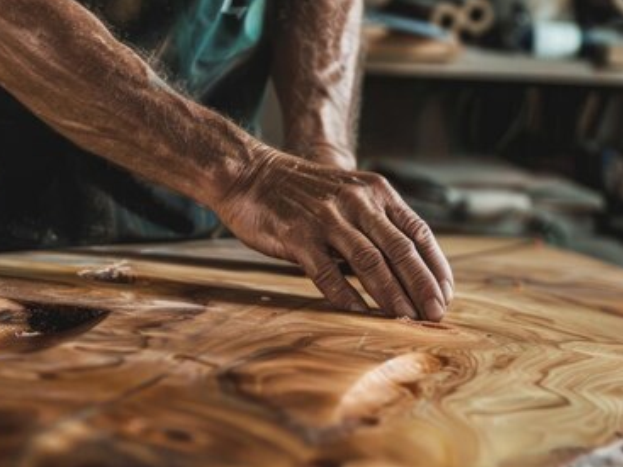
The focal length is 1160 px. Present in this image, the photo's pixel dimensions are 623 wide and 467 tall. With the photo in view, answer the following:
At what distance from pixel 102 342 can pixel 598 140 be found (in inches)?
158

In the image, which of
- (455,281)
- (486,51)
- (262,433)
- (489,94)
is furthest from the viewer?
(489,94)

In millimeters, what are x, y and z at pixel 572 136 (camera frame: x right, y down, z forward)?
(1056, -391, 4751)

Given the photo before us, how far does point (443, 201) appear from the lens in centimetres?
371

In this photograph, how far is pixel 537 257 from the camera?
1748 mm

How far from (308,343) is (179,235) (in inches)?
31.0

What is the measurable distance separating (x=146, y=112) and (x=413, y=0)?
8.81 ft

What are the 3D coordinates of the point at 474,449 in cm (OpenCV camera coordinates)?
(12, 15, 83)

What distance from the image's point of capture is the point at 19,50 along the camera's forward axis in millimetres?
1321

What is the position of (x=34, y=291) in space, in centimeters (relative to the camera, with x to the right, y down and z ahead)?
(-28, 6, 119)

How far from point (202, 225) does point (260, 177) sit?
1.85 ft

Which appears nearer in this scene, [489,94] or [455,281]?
[455,281]

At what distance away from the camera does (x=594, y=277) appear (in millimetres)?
1588

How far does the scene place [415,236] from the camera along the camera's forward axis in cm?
126

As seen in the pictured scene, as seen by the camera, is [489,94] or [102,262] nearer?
[102,262]

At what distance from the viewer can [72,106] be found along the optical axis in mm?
1327

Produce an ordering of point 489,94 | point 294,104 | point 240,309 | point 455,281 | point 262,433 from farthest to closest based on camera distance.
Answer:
point 489,94 > point 294,104 > point 455,281 > point 240,309 > point 262,433

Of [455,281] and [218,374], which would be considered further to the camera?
[455,281]

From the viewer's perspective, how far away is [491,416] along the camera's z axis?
0.90 m

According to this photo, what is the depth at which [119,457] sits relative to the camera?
2.37 ft

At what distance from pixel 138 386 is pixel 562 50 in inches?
130

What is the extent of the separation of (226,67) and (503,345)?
0.88 m

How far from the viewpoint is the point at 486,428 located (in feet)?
2.86
